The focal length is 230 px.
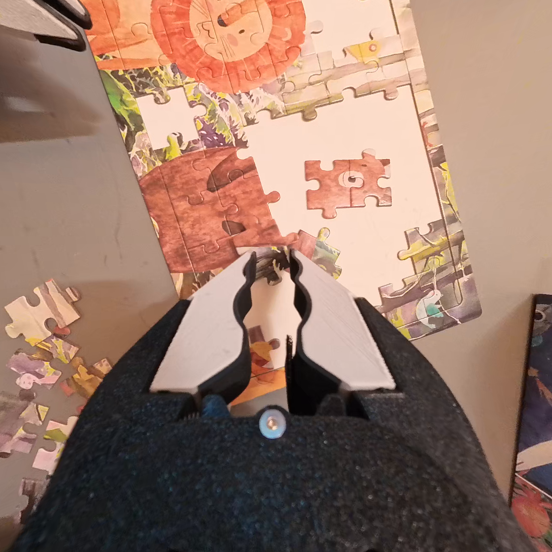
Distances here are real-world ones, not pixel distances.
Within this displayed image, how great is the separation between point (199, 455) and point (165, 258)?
13.6 centimetres

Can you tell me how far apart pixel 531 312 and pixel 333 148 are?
20.7 centimetres

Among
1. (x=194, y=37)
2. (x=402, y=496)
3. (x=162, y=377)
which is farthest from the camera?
(x=194, y=37)

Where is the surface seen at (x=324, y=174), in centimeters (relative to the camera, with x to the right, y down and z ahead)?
(3.5, -7.3, 16.6)

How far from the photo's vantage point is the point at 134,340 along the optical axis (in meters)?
0.16

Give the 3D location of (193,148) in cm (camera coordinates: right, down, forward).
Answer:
(-5.6, -8.6, 15.6)

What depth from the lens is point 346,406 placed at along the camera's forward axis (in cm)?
6.5

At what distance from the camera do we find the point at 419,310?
7.04 inches

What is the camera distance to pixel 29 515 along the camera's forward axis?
6.20 inches

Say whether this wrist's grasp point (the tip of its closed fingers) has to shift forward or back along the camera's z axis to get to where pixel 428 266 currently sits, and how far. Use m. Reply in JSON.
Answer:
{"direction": "forward", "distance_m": 0.025}

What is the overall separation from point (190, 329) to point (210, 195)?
109 mm

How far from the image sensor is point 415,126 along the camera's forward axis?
170 mm

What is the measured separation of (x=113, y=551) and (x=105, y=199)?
0.17 m

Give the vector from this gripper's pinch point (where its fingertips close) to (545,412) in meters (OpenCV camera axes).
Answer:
(0.206, 0.120, 0.025)

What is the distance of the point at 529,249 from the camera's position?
0.18m

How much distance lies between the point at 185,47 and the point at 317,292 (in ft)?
0.60

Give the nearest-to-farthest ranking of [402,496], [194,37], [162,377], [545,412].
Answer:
[402,496] → [162,377] → [194,37] → [545,412]

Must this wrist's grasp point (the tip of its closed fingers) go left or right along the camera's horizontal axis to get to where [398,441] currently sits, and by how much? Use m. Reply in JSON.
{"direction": "right", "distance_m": 0.027}

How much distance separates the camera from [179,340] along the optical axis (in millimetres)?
76

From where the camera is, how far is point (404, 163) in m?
0.17

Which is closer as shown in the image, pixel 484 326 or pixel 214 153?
pixel 214 153

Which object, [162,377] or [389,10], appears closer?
[162,377]

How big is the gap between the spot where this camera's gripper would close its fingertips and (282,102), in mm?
105

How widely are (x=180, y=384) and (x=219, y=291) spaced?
0.04 meters

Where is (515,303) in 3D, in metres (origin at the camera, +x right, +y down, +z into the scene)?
(0.192, 0.022, 0.186)

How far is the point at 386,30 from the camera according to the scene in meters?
0.17

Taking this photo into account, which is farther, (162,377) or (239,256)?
(239,256)
